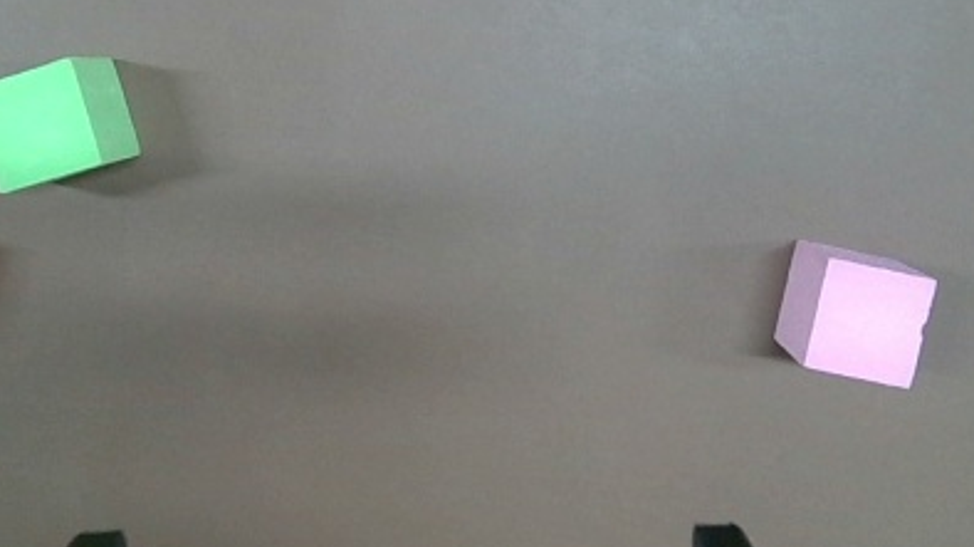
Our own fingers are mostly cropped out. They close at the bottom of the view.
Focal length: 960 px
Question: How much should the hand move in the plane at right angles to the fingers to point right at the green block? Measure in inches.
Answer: 8.4 left and 2.3 up

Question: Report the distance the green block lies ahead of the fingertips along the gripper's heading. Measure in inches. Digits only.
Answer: 14.0

